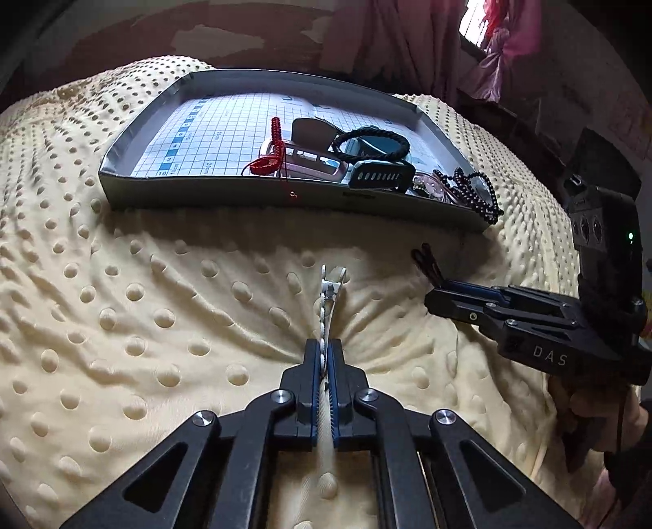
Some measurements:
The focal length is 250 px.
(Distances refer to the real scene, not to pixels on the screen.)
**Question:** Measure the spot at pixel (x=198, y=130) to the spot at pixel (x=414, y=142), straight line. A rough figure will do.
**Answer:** 27cm

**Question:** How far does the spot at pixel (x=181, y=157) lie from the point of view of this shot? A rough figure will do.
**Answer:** 17cm

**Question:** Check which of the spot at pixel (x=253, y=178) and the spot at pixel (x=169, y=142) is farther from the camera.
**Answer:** the spot at pixel (x=169, y=142)

